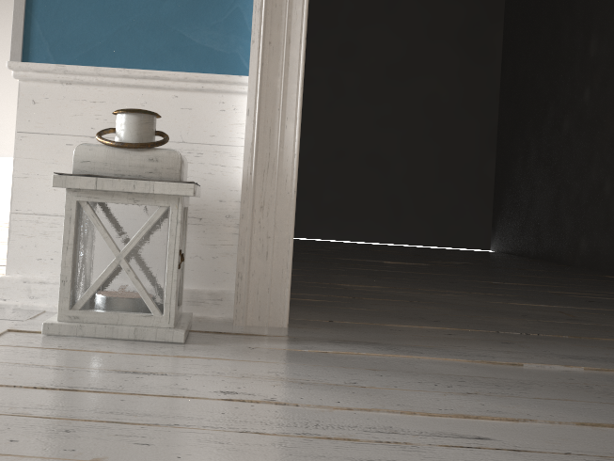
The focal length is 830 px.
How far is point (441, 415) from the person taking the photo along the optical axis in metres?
1.24

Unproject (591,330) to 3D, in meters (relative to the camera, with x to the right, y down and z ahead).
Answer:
(0.78, 0.27, 2.38)

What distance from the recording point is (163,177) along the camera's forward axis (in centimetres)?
168

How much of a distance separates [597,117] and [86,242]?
482 centimetres

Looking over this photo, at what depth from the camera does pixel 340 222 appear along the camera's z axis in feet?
26.5

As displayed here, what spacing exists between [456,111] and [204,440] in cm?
740

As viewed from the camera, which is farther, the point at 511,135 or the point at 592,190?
the point at 511,135

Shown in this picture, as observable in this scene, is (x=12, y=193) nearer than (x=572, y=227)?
Yes

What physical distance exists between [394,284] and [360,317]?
1.18m

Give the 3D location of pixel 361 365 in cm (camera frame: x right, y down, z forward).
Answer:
(10, 25, 159)

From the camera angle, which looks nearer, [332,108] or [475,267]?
[475,267]

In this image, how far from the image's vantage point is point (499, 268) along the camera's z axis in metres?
5.20

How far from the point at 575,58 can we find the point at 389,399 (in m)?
5.45

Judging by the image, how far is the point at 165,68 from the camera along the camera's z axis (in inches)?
78.4

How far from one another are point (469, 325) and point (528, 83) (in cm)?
537

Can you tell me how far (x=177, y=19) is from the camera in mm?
1989

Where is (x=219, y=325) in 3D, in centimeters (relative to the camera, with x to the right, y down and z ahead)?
(-21, 22, 196)

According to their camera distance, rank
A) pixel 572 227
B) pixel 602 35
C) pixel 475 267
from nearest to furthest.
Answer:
pixel 475 267 → pixel 602 35 → pixel 572 227

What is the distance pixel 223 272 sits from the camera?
201 cm

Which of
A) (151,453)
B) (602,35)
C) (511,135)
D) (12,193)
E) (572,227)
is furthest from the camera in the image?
(511,135)

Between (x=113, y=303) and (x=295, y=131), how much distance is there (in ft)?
2.01

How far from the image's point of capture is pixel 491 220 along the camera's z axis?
26.8ft

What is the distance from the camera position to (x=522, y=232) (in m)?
7.22
